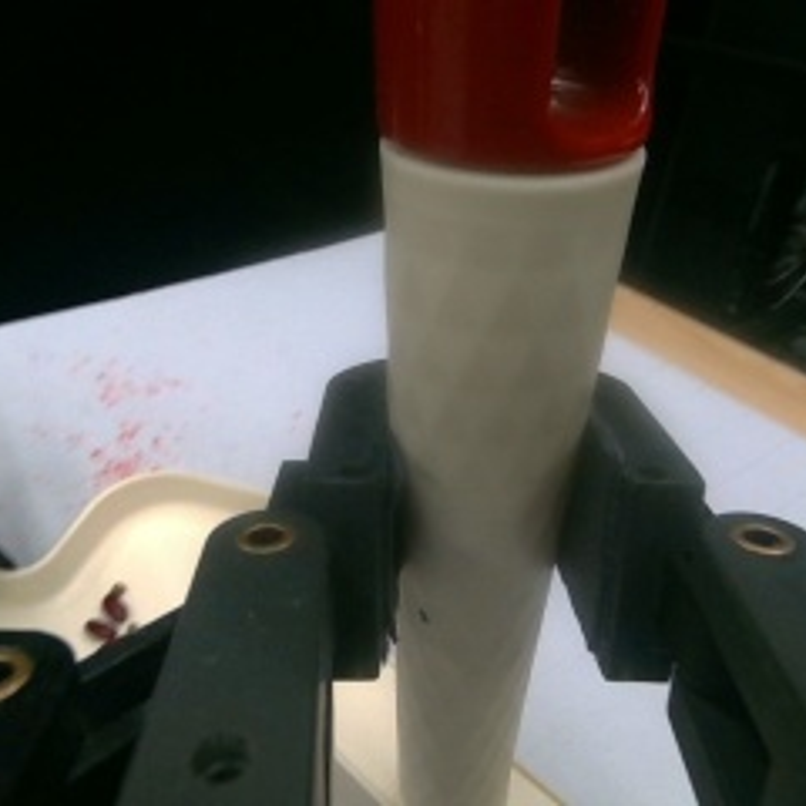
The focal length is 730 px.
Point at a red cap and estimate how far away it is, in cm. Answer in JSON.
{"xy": [515, 75], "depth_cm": 5.6}
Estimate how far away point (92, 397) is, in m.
0.42
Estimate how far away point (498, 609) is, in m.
0.10
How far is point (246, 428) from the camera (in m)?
0.40
